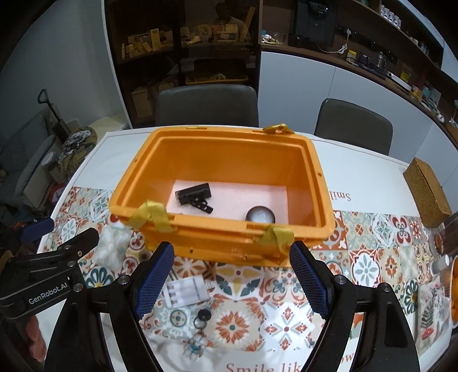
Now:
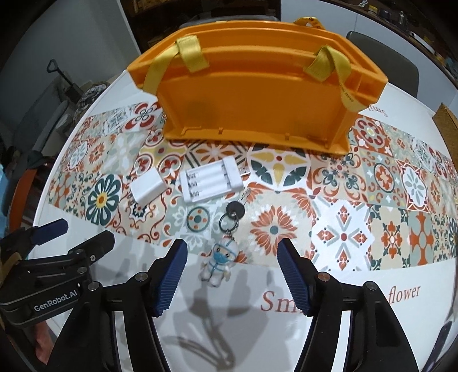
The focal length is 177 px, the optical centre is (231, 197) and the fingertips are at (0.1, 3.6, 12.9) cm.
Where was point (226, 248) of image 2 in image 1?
[199, 342]
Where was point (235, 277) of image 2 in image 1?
[206, 355]
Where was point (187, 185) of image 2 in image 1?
[168, 294]
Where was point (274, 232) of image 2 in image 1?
[232, 329]
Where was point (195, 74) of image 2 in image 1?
[165, 233]
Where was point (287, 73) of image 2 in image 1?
[240, 237]
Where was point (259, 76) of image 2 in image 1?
[217, 238]
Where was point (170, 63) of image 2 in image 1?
[145, 222]
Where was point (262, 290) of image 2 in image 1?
[225, 362]
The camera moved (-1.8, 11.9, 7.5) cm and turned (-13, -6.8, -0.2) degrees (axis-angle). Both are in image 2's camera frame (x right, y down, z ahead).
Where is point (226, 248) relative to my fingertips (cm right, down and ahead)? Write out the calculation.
Match in image 1: (199, 342)
Lens distortion: too large to triangulate
Estimated depth: about 17.1 cm
Right of the camera: about -0.5 cm
Down from the camera: about 5.1 cm
From the fingertips = (right, down, depth) - fingertips = (-0.5, 5.1, 17.1) - (0.1, 3.6, 12.9) = (-0.6, 1.5, 4.2) cm
Would the fingertips close on that exact spot? no
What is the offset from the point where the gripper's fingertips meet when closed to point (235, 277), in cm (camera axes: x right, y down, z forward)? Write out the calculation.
Match in image 1: (206, 355)
Lens distortion: too large to triangulate
Estimated depth: about 18.3 cm
Right of the camera: about 0.4 cm
Down from the camera: about 8.9 cm
From the fingertips = (right, down, depth) - fingertips = (0.4, 8.9, 18.3) - (0.1, 3.6, 12.9) = (0.3, 5.3, 5.4) cm
Would the fingertips close on that exact spot? no
